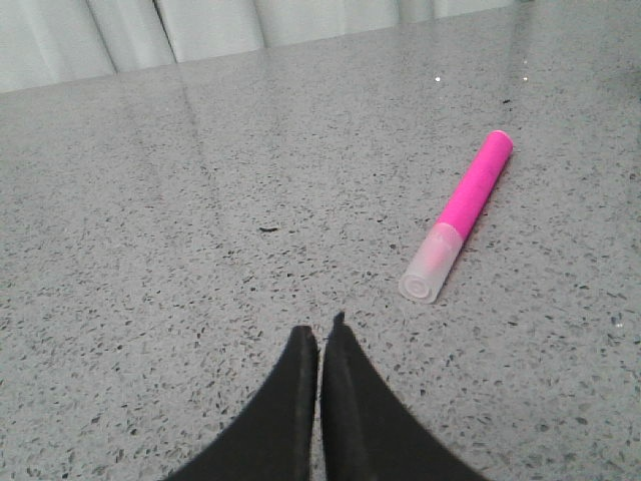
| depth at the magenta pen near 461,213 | 223 millimeters |
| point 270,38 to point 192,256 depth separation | 350 millimeters |
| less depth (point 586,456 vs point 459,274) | Point 586,456 |
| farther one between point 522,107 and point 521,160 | Point 522,107 |
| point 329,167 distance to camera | 304 millimeters |
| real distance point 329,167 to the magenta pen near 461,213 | 104 millimeters |
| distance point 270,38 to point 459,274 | 476 millimeters |
